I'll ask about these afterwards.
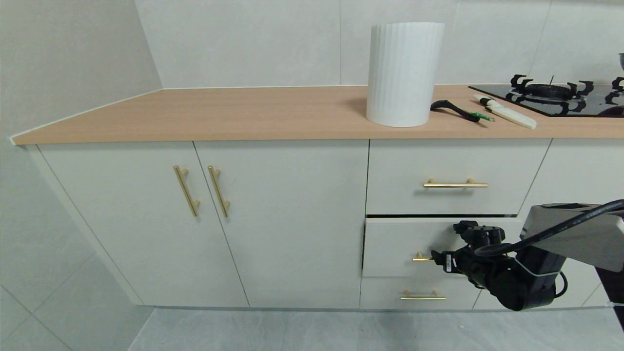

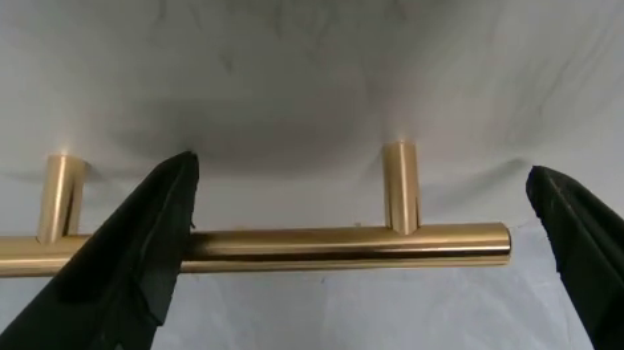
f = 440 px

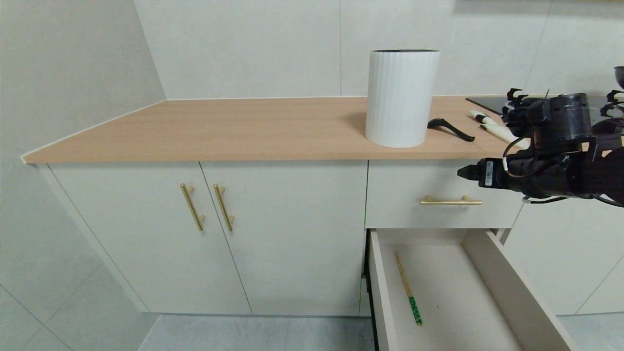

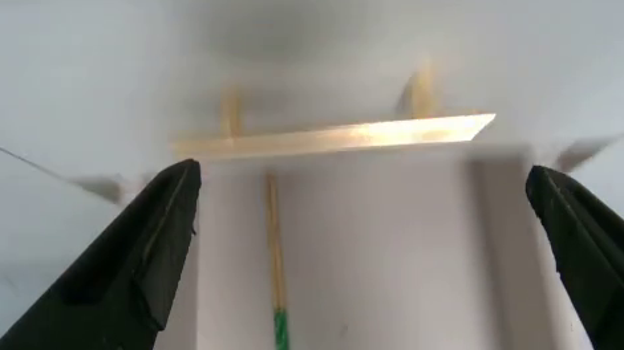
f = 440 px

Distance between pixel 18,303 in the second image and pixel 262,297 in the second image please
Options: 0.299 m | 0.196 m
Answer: 0.299 m
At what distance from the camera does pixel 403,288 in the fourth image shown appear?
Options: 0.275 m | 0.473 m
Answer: 0.473 m
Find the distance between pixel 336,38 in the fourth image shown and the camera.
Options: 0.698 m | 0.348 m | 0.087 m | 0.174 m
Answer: 0.174 m
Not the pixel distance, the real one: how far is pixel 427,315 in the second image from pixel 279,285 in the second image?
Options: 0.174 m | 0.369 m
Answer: 0.174 m
